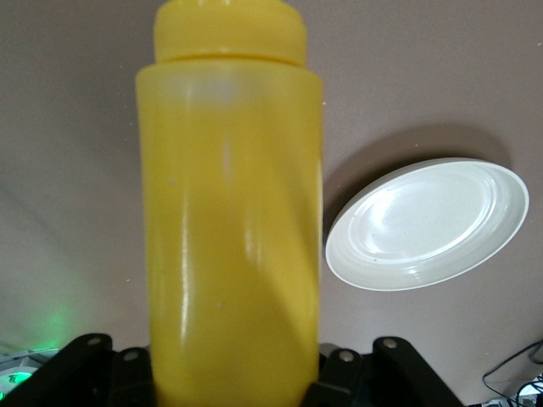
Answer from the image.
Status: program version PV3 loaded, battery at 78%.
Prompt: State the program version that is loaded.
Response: PV3

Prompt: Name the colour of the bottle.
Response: Yellow

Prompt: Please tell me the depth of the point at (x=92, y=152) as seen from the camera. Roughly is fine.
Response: 262 millimetres

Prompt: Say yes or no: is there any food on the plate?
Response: No, it's empty.

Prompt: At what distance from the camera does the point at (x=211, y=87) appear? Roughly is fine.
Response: 67 millimetres

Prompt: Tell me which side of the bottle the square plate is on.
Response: The plate is round, not square, and it is to the right of the bottle.

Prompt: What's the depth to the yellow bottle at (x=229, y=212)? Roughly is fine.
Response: 69 millimetres

